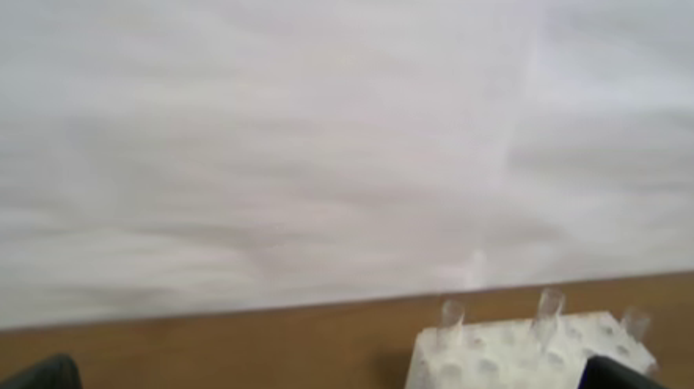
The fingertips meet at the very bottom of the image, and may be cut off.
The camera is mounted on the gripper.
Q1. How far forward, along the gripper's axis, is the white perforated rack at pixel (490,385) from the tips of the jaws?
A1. 20.4 cm

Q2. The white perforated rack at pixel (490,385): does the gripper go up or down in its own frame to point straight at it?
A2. down

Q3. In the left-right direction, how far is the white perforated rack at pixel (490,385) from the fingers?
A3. right: 11.4 cm

